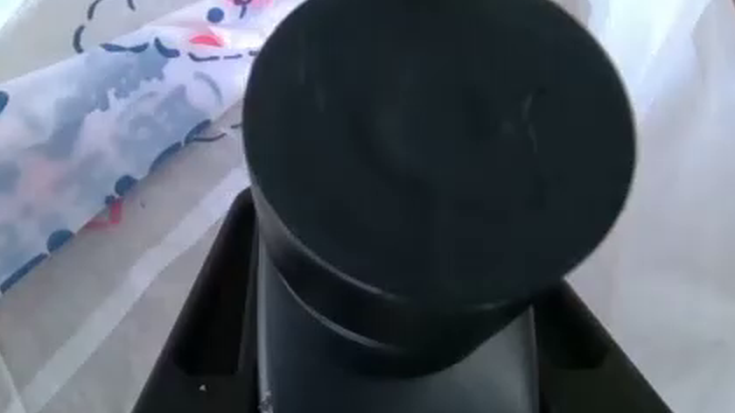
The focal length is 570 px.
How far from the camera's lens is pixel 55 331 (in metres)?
0.16

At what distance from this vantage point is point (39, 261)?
16.5 cm

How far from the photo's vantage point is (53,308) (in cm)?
16.6

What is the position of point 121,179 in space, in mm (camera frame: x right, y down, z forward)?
(-80, -9, 176)

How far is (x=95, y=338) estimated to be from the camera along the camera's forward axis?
16.5cm

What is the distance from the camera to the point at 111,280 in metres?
0.17

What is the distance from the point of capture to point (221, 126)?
191 millimetres

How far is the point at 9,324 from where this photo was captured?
0.529ft

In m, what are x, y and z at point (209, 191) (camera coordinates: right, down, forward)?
(-0.053, -0.005, 0.184)

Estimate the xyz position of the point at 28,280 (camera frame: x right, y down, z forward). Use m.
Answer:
(-0.107, 0.023, 0.166)

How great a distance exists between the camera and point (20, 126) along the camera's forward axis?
0.505ft

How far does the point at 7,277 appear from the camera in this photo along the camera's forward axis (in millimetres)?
159

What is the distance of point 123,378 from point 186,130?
0.271ft
